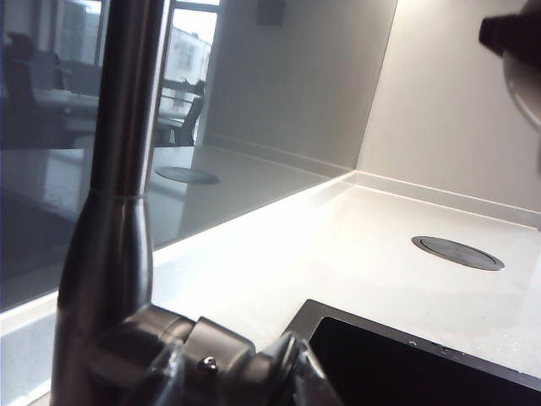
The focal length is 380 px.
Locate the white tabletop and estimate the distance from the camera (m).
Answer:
[355, 255], 0.618 m

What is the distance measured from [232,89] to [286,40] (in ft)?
0.496

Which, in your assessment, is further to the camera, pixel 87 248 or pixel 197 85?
pixel 197 85

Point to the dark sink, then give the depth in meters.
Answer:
(406, 372), 0.355 meters

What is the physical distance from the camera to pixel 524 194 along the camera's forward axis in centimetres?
118.6

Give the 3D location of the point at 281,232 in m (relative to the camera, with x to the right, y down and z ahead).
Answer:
(0.007, 0.047, 0.640)

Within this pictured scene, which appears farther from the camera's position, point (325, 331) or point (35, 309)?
point (325, 331)

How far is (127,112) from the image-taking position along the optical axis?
0.154 metres

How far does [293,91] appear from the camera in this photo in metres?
0.583

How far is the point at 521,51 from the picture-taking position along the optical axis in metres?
0.169

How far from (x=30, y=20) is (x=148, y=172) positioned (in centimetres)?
10.7

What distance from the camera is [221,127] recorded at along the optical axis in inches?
16.09

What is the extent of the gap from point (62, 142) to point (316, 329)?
0.262m

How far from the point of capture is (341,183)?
3.576 ft

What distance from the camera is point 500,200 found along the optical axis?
1.208 meters

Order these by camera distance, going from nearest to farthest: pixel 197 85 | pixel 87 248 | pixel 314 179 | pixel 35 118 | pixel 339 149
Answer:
pixel 87 248 → pixel 35 118 → pixel 197 85 → pixel 314 179 → pixel 339 149

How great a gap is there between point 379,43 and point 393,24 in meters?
0.157

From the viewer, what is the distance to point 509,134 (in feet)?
3.846

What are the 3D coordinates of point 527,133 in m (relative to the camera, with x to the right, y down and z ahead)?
(0.749, -0.213, 1.158)
